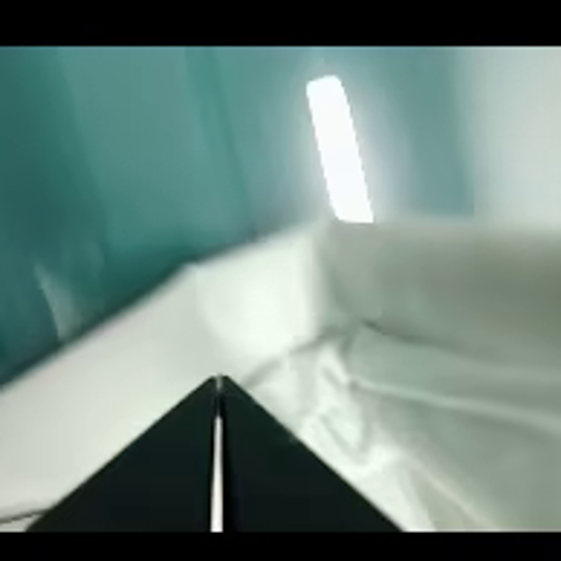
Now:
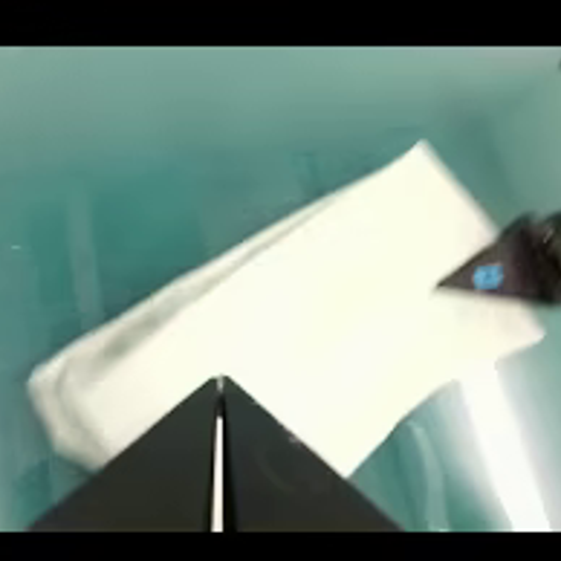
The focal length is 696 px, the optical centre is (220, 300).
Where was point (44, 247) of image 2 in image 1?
out of view
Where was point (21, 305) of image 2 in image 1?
out of view
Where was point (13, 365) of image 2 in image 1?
out of view
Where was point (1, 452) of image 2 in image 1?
out of view
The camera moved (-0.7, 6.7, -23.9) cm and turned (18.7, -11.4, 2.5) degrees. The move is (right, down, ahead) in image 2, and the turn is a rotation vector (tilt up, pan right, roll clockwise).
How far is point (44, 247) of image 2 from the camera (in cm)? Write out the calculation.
Match in image 1: out of view, so can't triangulate
Estimated depth ~ 55.8 cm
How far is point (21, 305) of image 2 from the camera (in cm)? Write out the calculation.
Match in image 1: out of view, so can't triangulate
Estimated depth ~ 53.7 cm
